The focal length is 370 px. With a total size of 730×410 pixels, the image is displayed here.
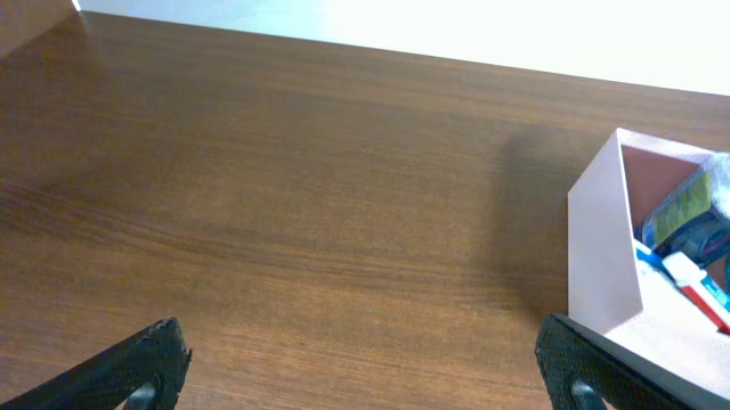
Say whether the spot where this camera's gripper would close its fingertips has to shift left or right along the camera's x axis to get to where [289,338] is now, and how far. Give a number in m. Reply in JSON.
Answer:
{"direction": "left", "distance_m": 0.061}

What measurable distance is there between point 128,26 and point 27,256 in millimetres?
438

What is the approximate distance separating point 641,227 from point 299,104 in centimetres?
41.6

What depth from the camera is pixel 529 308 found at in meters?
0.322

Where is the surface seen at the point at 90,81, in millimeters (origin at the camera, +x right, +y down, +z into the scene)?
(-371, -167, 491)

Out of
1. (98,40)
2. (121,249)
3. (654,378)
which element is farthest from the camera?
(98,40)

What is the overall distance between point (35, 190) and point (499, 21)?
2.011 feet

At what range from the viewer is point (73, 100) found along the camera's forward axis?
1.519ft

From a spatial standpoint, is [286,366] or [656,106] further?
[656,106]

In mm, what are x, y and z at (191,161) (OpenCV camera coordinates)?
(-196, -50, 409)

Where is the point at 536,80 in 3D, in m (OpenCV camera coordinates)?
(0.259, -0.193, 0.563)

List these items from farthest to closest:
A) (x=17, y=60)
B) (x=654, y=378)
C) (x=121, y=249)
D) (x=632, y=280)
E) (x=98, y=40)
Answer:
1. (x=98, y=40)
2. (x=17, y=60)
3. (x=121, y=249)
4. (x=632, y=280)
5. (x=654, y=378)

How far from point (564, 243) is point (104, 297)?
0.421m

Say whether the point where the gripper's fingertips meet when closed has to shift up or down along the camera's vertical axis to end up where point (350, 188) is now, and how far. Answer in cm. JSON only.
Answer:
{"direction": "up", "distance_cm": 5.2}

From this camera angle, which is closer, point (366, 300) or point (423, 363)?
point (423, 363)

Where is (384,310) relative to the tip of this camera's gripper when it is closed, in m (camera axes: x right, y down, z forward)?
(0.016, 0.054, 0.217)

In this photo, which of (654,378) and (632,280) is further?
(632,280)

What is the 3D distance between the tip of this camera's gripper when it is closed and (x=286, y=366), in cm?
21.2

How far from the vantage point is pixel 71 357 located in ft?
0.895

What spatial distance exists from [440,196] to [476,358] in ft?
0.556

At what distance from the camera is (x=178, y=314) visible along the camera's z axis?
29.8 centimetres

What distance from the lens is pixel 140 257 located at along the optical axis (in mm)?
329

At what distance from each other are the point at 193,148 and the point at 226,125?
0.167 ft

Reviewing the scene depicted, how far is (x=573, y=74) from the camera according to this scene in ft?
1.913

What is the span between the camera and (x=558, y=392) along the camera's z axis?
0.287 ft

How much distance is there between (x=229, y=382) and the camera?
0.269 m

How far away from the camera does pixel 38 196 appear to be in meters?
0.365
